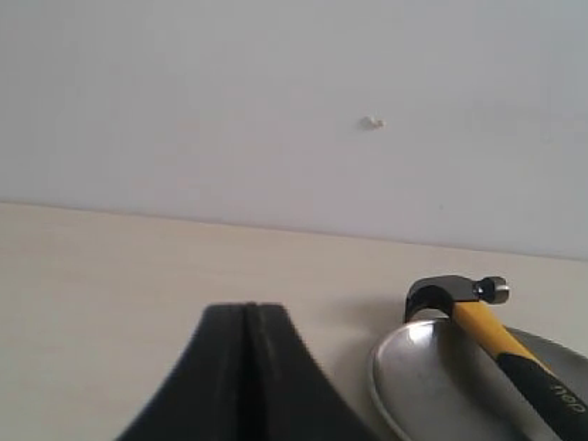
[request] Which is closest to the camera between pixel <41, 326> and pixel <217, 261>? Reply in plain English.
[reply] The closer one is pixel <41, 326>.
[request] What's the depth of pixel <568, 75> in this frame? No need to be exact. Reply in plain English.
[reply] The depth is 659 mm.
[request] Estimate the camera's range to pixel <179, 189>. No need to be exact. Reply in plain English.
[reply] 683 mm from the camera.
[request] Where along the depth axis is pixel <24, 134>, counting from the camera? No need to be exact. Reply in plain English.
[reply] 639 mm, roughly.
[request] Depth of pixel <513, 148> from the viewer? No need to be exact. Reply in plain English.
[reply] Pixel <513, 148> sits about 692 mm away.
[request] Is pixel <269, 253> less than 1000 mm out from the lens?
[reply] yes
